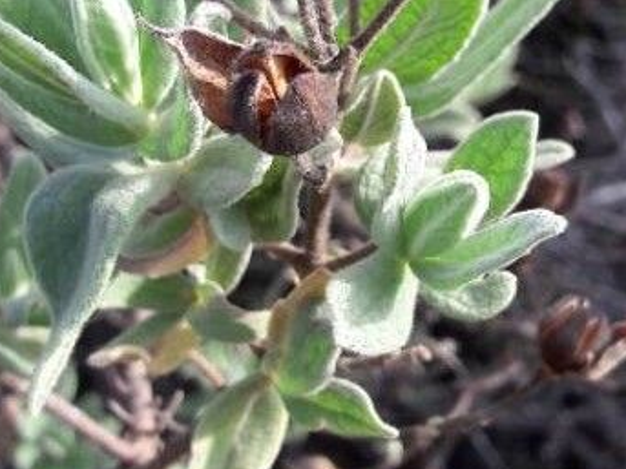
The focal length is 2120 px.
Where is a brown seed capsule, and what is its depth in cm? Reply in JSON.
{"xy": [258, 90], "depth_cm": 15.3}
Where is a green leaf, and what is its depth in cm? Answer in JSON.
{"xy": [81, 249], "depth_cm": 17.1}
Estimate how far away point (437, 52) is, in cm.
18.3
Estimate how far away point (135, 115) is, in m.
0.175
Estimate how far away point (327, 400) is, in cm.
18.9
